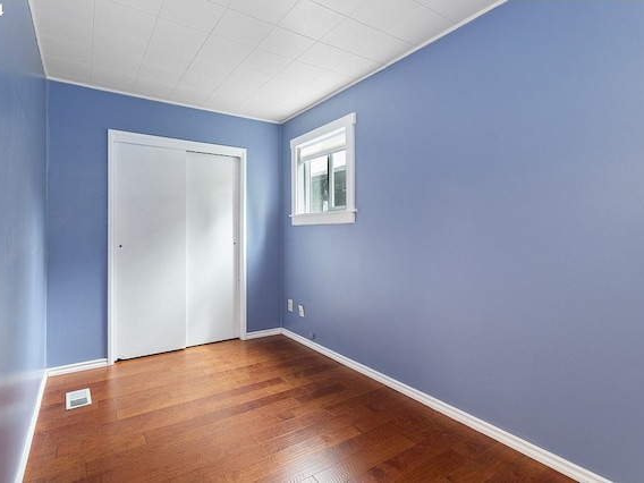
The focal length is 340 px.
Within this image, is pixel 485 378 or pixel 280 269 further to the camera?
pixel 280 269

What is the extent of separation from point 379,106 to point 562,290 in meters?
1.88

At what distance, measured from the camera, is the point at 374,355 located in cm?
287

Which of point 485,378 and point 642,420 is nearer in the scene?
point 642,420

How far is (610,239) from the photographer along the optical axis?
1612mm

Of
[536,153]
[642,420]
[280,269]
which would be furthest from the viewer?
[280,269]

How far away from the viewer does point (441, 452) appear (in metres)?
1.89

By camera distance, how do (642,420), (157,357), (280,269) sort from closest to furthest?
(642,420), (157,357), (280,269)

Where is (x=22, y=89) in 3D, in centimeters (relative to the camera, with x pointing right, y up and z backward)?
(-159, 81, -175)

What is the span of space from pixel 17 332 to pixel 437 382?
8.16 feet

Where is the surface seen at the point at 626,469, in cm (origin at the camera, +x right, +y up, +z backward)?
(138, -104, -157)

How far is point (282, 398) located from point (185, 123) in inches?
114

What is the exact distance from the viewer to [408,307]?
257cm

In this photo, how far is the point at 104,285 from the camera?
10.3 ft

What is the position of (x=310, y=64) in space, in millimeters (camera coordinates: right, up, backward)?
(-97, 1415, -2690)

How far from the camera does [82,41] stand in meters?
2.31

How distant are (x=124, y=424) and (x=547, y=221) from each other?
9.18ft

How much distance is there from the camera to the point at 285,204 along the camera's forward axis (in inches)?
162

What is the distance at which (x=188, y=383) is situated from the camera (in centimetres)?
274

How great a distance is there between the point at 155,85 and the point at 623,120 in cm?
336

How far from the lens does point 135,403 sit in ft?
7.94

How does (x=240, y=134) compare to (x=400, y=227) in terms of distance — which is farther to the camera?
(x=240, y=134)

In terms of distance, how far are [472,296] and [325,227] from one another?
1.63m
